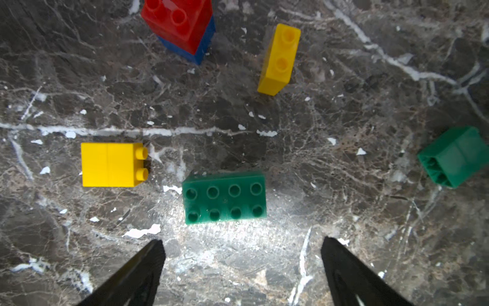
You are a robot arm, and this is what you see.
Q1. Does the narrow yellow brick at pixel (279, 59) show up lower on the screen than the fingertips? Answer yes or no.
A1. No

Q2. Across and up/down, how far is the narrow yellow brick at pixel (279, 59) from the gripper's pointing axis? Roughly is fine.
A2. Right 24mm, up 86mm

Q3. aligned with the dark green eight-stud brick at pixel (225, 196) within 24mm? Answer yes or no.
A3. Yes

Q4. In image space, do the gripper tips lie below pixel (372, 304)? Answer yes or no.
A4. No

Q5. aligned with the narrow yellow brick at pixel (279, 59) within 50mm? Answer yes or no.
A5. No

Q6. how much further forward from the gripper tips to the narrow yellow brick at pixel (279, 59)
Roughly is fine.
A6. 56mm

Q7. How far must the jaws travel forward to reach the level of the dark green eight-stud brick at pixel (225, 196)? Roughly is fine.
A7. 36mm

